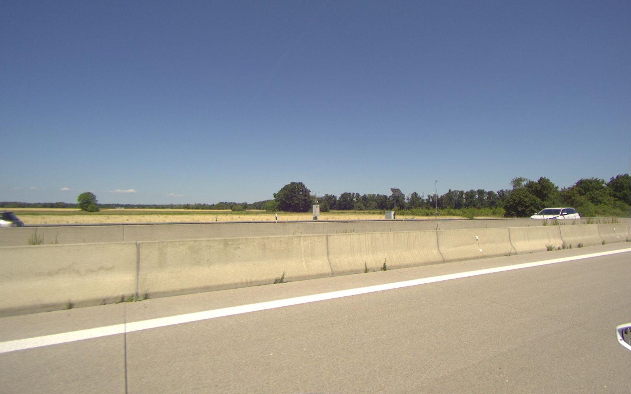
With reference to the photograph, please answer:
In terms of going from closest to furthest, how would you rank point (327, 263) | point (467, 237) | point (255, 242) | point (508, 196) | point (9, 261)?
1. point (9, 261)
2. point (255, 242)
3. point (327, 263)
4. point (467, 237)
5. point (508, 196)

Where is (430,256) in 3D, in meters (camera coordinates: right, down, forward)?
(2.88, 1.42, 8.28)

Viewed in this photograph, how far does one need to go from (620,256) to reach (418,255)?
6.74m

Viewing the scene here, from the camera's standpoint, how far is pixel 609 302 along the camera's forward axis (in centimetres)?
508

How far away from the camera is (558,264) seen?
8064mm

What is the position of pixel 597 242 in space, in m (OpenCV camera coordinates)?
(11.29, 1.68, 13.04)

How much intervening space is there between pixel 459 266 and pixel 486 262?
43.9 inches

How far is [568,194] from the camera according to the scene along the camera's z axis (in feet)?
249

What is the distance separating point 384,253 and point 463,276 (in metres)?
1.75

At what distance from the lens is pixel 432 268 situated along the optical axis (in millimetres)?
7508

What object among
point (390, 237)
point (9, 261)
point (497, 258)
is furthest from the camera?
point (497, 258)

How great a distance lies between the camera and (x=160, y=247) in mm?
5205

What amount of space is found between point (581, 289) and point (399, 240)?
3520 mm

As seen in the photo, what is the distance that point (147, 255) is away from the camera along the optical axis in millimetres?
5084

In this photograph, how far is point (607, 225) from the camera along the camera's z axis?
14978 millimetres

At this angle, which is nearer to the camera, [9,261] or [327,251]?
[9,261]

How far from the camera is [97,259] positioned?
4.76 meters

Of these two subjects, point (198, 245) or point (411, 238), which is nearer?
point (198, 245)

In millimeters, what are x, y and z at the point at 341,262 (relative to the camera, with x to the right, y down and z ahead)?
(514, 1302, 6901)

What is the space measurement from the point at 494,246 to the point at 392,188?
2666 cm

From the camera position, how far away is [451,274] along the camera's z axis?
6.80 metres

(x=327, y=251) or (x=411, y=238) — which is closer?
(x=327, y=251)

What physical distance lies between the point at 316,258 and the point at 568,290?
15.0ft
